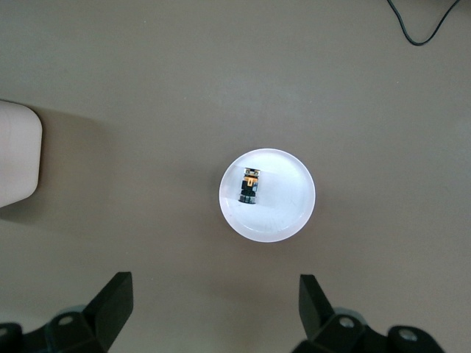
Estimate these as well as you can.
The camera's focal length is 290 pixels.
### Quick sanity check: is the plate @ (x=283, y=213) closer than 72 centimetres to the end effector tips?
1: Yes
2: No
1

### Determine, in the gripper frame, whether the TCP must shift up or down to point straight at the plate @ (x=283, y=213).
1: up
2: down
2

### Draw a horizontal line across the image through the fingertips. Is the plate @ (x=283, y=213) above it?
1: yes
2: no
1

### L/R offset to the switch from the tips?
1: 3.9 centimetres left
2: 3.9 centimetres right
2

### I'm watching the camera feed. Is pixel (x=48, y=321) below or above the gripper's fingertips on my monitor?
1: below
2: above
1

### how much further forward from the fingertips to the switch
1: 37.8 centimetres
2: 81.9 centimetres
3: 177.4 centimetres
1

